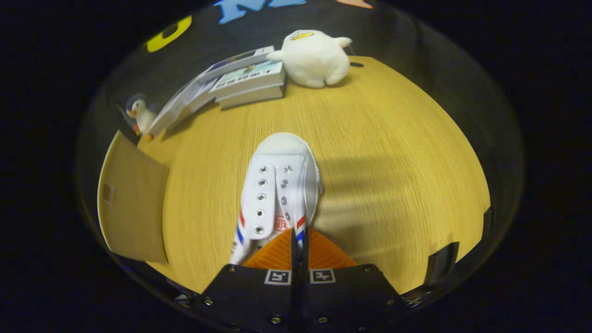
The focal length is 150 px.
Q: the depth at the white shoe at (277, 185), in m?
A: 0.153 metres
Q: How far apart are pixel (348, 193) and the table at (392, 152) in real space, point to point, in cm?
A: 9.9 centimetres
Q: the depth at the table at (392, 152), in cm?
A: 19.3 centimetres
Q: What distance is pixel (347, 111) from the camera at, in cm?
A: 24.1 centimetres
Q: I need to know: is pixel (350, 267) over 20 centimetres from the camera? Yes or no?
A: No
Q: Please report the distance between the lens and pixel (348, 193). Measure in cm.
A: 18.7 centimetres
